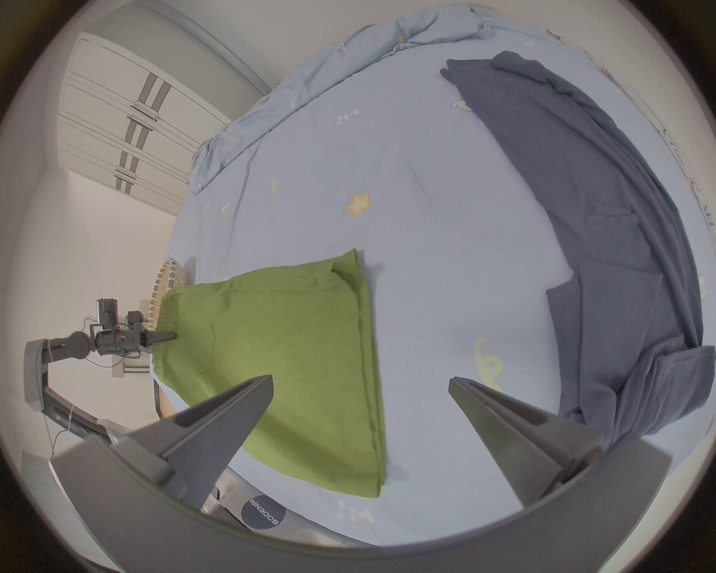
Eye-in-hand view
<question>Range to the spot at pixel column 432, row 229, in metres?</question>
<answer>0.19 m</answer>
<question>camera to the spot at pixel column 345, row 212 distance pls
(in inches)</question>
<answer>10 in</answer>
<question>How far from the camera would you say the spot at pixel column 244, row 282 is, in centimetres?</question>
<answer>30 cm</answer>
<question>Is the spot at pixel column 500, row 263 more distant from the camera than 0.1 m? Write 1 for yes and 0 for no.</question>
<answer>1</answer>
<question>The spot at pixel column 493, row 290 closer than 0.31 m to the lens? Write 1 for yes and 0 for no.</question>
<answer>1</answer>
